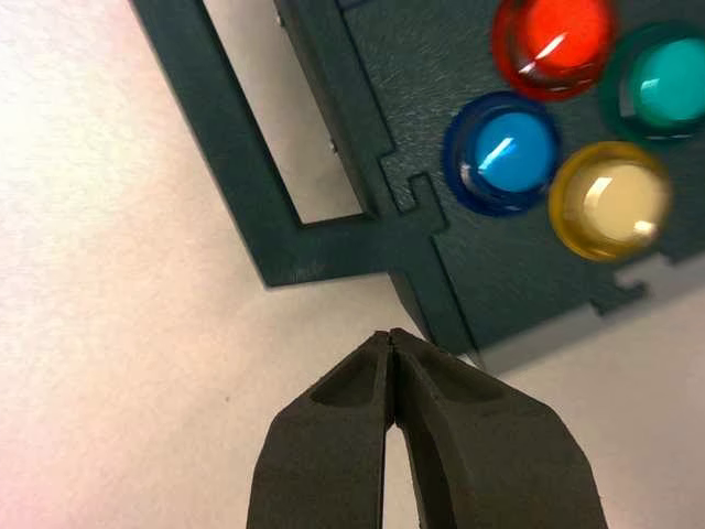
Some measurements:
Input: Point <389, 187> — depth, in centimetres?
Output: 13.0 centimetres
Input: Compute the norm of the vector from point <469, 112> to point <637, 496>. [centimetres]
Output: 24.1 centimetres
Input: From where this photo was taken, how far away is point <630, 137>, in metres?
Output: 0.131 metres
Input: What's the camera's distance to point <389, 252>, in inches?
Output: 5.2 inches
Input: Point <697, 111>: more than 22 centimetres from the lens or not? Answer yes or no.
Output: no
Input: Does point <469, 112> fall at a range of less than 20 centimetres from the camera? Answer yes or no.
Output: yes
